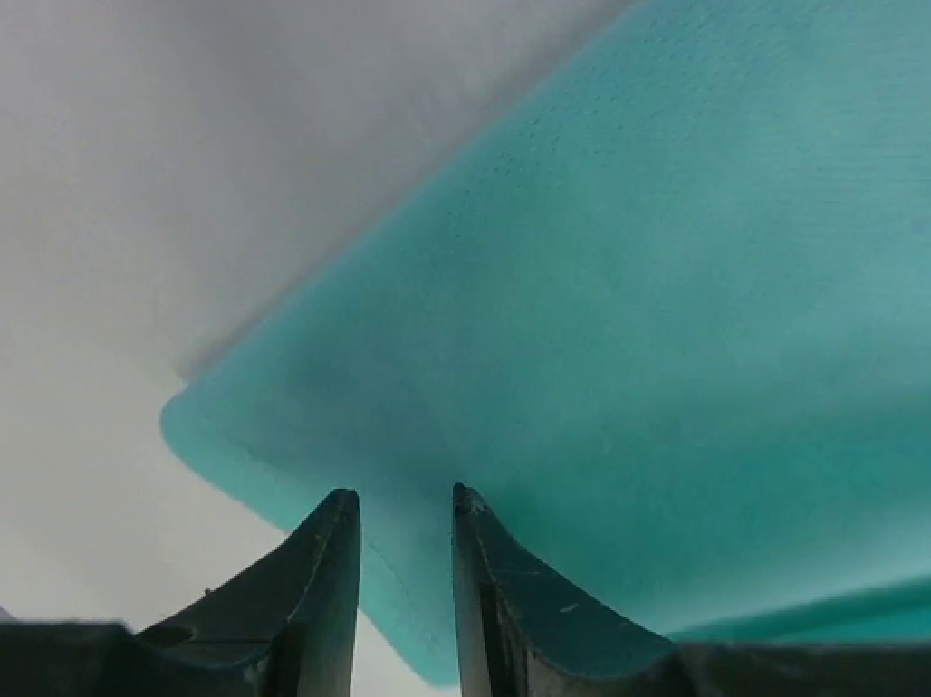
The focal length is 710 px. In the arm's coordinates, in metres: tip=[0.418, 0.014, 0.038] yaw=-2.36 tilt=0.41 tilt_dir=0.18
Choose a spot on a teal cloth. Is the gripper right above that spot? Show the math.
Teal cloth: pixel (665, 319)
Going straight down, the gripper lands at: (423, 468)
Error right in the picture ≈ 0.043 m
Error up in the picture ≈ 0.045 m
Picture right, in the arm's axes = (cos(yaw), sin(yaw)) = (cos(-2.36), sin(-2.36)) = (-0.710, -0.704)
Picture up, in the arm's axes = (-sin(yaw), cos(yaw)) = (0.704, -0.710)
Move = error right × picture right + error up × picture up = 0.043 × (-0.710, -0.704) + 0.045 × (0.704, -0.710) = (0.001, -0.062) m
Goal = tip + move = (0.418, 0.014) + (0.001, -0.062) = (0.419, -0.048) m
Distance to move = √(0.001² + (-0.062)²) = 0.062 m
Lined up (within 0.02 m)? 0.062 ≥ 0.02, so no
